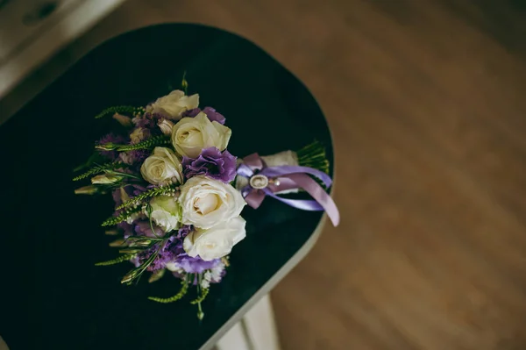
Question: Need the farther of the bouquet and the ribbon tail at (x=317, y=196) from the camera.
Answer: the ribbon tail

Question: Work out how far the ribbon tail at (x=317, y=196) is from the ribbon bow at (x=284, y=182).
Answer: approximately 1.9 inches

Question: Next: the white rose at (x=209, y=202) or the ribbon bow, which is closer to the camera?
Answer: the white rose

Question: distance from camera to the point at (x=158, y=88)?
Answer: approximately 40.9 inches

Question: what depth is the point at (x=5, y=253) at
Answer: approximately 37.1 inches

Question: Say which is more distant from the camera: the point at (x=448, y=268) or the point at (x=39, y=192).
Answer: the point at (x=448, y=268)

